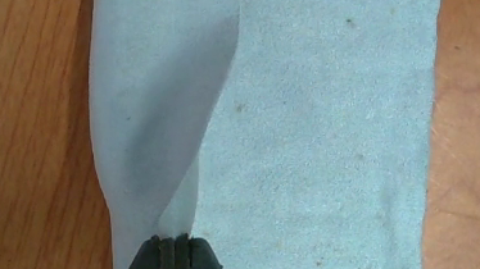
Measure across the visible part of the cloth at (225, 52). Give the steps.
Physical span ≈ 9.1 cm
Edges: (92, 43), (433, 66)
Span in the image = sqrt((433 - 92)^2 + (66 - 43)^2) = 342 px
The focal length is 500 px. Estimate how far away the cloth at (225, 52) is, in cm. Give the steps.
Distance from the camera = focal length * physical span / span in the image = 500 * 9.1 / 342 = 13.3 cm
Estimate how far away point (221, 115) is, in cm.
13.3
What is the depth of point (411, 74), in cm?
13.3
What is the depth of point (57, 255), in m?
0.133
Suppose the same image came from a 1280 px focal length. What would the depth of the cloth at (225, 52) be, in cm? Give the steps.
Distance from the camera = focal length * physical span / span in the image = 1280 * 9.1 / 342 = 34.1 cm
